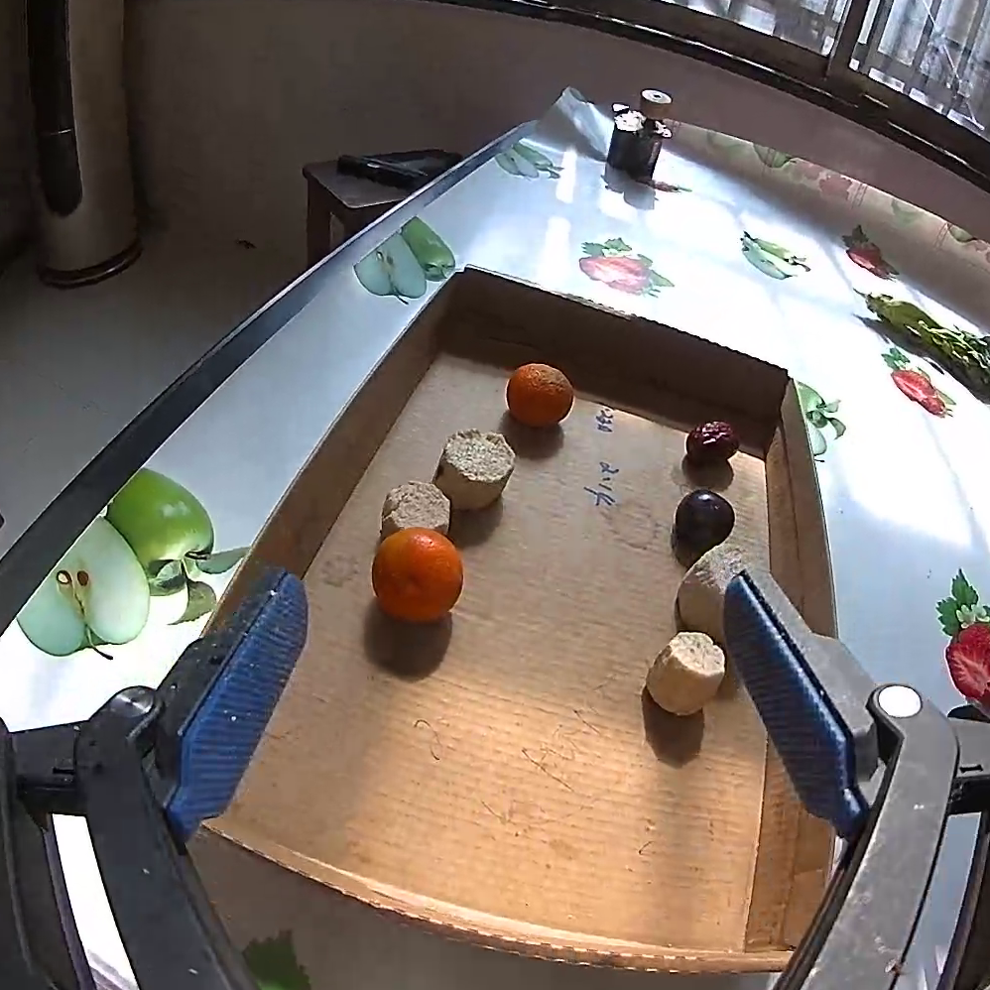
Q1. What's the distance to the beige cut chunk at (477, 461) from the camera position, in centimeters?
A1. 24.8 centimeters.

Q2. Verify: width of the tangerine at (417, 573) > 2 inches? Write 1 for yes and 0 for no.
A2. 0

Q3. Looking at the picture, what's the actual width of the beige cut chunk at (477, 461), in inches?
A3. 1.1 inches.

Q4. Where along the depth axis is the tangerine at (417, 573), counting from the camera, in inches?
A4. 7.8 inches.

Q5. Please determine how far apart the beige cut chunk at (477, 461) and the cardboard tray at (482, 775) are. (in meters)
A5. 0.123 meters.

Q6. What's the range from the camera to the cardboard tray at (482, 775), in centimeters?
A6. 17.4 centimeters.

